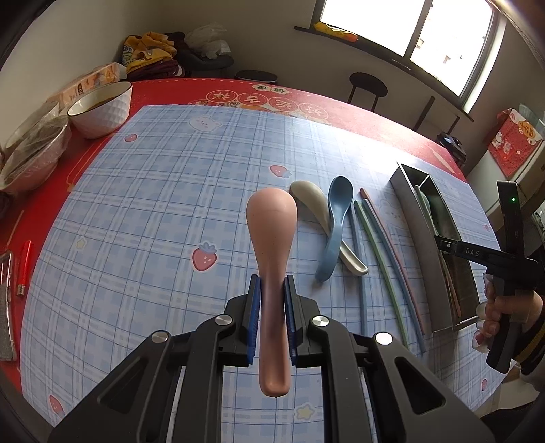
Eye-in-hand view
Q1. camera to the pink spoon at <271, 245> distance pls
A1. 128 millimeters.

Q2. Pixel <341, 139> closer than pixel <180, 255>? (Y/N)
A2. N.

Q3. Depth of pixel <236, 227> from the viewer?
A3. 222 millimeters.

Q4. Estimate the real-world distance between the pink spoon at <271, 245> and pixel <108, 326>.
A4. 174 millimeters.

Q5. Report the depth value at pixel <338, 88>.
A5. 1040 millimeters.

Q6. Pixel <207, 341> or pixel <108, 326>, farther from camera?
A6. Pixel <108, 326>.

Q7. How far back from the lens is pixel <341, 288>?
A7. 202 millimeters.

